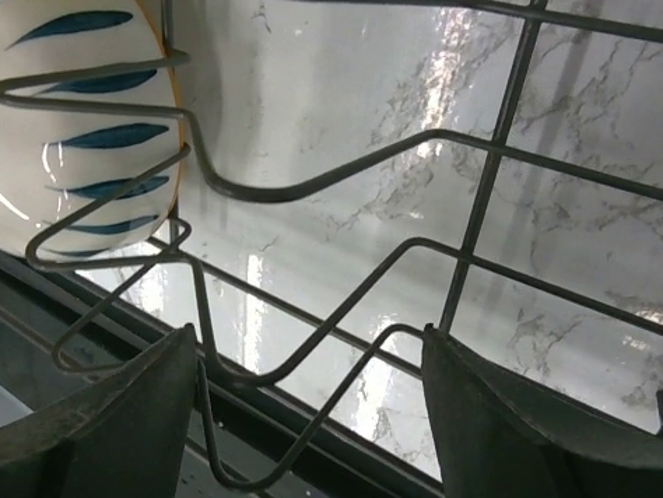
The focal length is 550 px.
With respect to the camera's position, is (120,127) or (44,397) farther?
(44,397)

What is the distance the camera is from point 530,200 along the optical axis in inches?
6.06

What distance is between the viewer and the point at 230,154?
0.678ft

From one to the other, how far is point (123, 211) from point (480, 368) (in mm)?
127

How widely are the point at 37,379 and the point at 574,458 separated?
401mm

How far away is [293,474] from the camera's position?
26.3 centimetres

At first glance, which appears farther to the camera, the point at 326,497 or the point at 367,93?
the point at 326,497

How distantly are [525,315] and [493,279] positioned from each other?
0.015 m

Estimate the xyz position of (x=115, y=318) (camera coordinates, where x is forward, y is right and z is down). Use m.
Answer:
(0.304, -0.122, 0.039)

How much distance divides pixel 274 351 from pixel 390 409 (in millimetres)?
57

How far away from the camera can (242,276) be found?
0.230 metres

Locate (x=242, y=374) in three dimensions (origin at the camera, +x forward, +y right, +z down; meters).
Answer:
(0.256, -0.042, 0.059)

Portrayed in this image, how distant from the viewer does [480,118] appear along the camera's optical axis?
153 millimetres

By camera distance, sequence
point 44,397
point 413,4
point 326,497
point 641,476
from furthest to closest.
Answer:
point 44,397
point 326,497
point 413,4
point 641,476

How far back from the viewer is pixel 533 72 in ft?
0.463

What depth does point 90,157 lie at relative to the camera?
15.7 centimetres

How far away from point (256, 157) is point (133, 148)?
0.045m

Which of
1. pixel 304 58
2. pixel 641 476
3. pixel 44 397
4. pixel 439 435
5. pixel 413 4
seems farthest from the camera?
pixel 44 397

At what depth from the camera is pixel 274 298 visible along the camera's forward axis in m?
0.224

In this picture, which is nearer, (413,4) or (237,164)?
(413,4)

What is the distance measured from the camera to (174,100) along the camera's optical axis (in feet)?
0.617

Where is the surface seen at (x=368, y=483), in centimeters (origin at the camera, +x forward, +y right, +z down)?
(24.7, 1.7, 10.7)

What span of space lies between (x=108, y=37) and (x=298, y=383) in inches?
6.02
